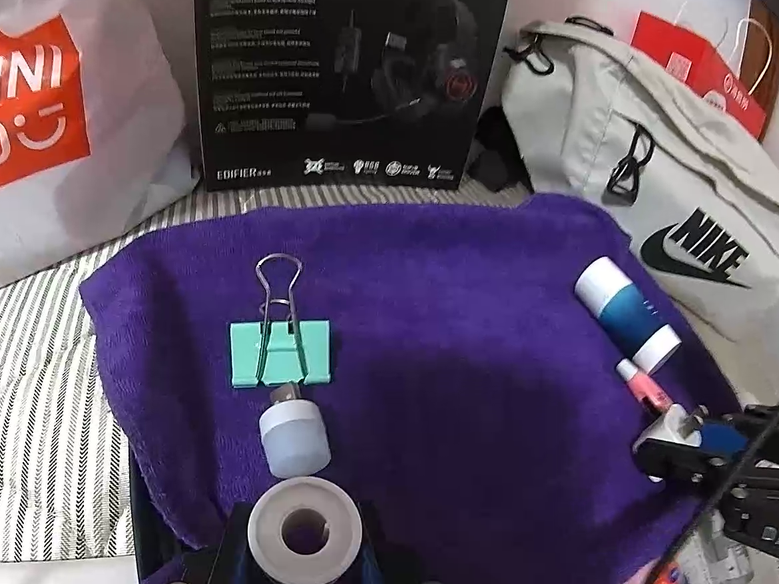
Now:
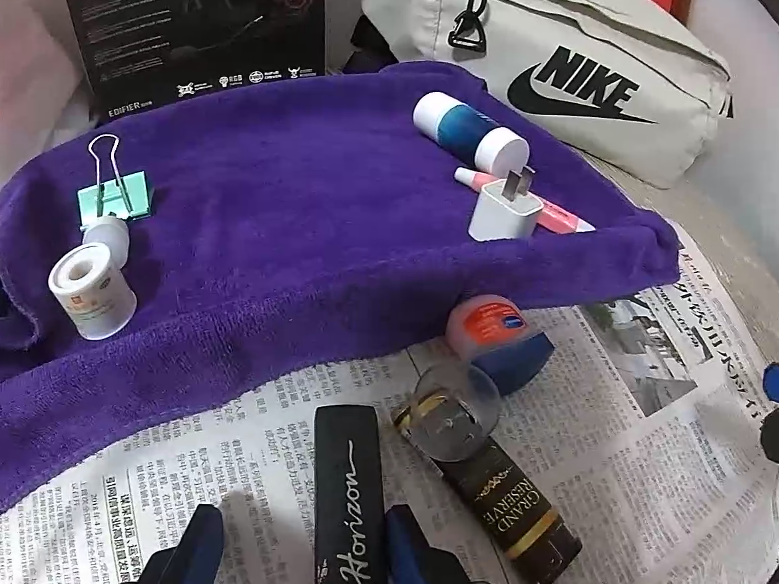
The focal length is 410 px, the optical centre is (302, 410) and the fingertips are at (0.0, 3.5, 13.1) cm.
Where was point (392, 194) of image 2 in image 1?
[573, 398]
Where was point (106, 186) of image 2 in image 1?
[273, 328]
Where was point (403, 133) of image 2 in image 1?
[560, 294]
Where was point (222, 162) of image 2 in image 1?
[392, 301]
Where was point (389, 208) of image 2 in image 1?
[572, 417]
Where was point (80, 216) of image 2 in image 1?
[231, 364]
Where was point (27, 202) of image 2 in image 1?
[151, 327]
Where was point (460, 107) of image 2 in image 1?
[629, 289]
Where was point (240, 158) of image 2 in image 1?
[411, 300]
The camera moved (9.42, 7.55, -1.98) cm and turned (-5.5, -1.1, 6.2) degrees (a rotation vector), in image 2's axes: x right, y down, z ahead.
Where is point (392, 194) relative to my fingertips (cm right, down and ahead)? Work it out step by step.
Same point in image 1: (573, 398)
Lens distortion: too large to triangulate
Depth ≈ 19.3 cm
Right of the camera ≈ 4.8 cm
Down from the camera ≈ -11.6 cm
From the fingertips = (right, down, depth) - fingertips = (4.8, -11.6, 19.3) - (0.0, 3.5, 13.1) = (4.8, -15.1, 6.2) cm
Between the fingers? no
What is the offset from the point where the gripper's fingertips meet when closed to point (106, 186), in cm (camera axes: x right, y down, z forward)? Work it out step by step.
Same point in image 1: (273, 328)
Lens distortion: too large to triangulate
Depth ≈ 18.1 cm
Right of the camera ≈ -10.8 cm
Down from the camera ≈ -12.3 cm
From the fingertips = (right, down, depth) - fingertips = (-10.8, -12.3, 18.1) - (0.0, 3.5, 13.1) = (-10.8, -15.8, 5.0) cm
Between the fingers? no
